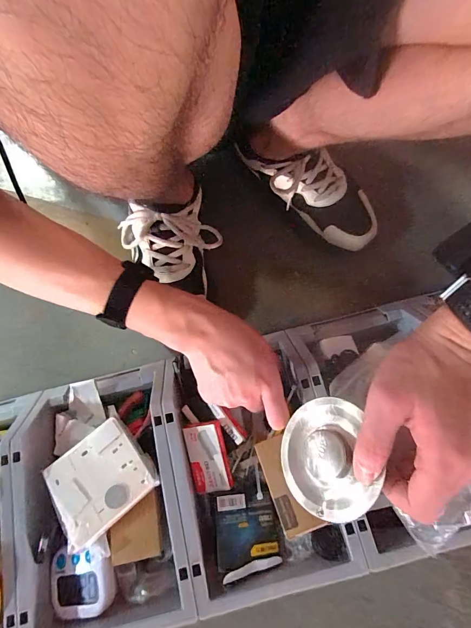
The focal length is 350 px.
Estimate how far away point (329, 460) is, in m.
0.251
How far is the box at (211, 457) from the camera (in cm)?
35.9
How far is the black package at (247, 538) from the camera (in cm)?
33.7
